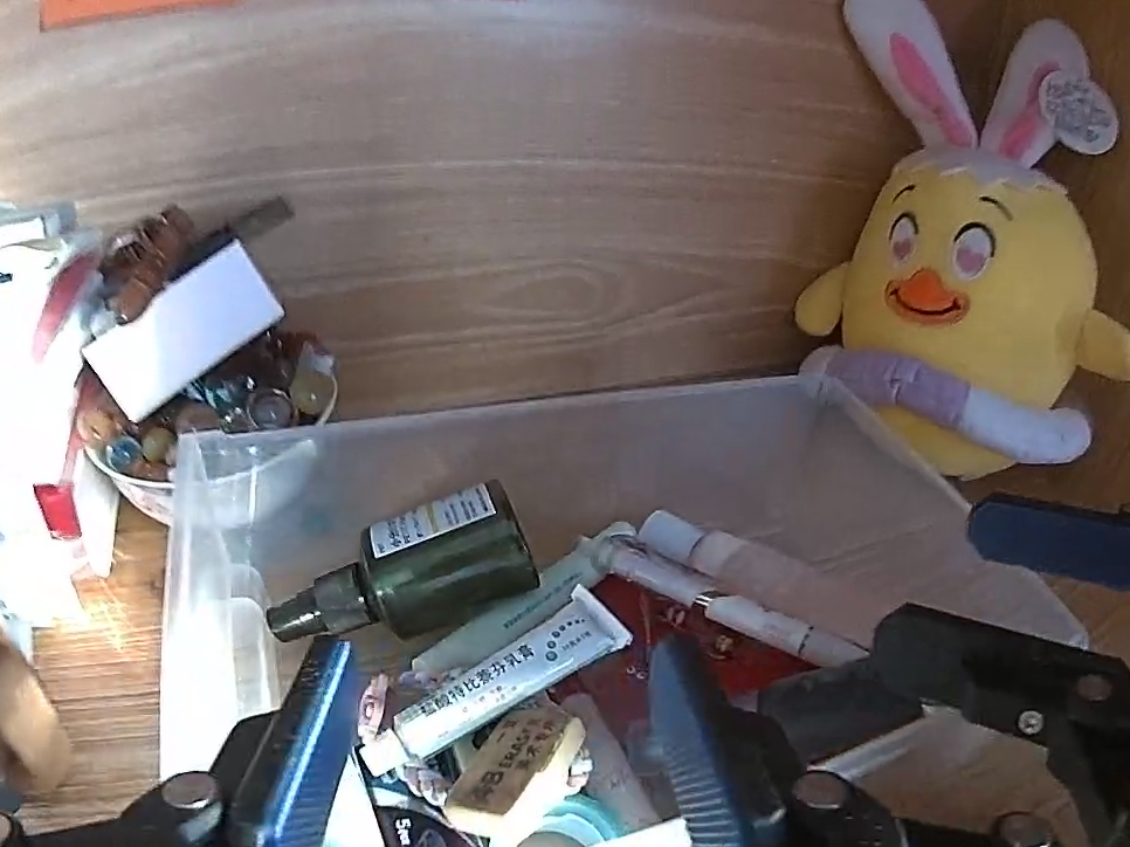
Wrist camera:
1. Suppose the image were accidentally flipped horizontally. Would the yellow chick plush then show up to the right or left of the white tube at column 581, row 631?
left
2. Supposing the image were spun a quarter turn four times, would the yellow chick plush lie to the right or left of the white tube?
right
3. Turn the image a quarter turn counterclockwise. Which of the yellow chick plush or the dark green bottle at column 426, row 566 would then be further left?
the yellow chick plush
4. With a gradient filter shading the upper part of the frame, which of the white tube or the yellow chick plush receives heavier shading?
the yellow chick plush
